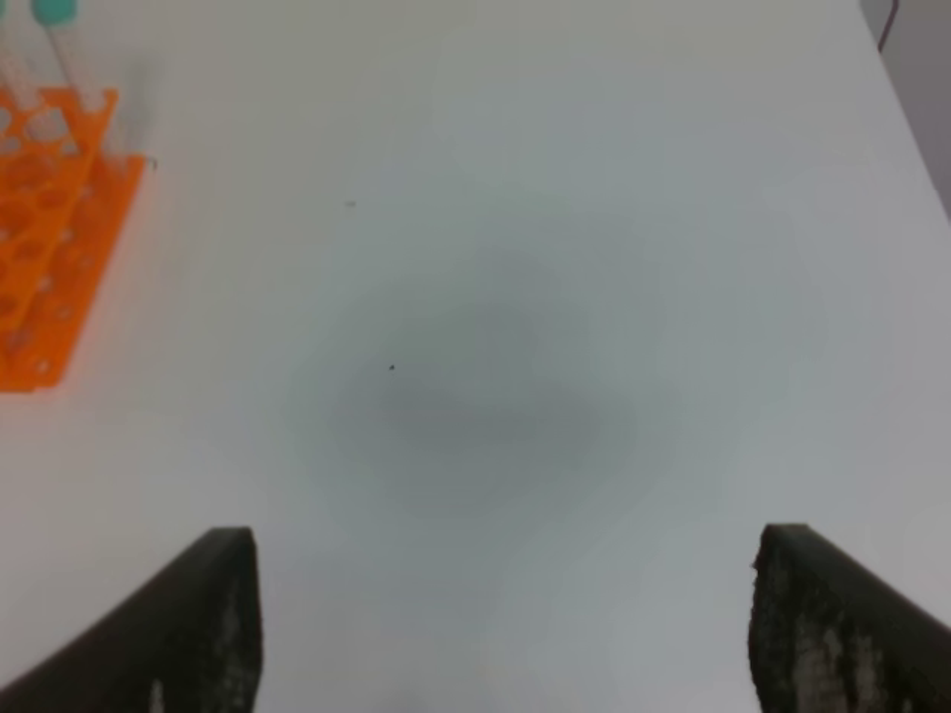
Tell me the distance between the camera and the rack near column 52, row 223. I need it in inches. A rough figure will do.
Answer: Approximately 18 inches
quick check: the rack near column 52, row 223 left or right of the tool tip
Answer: Left
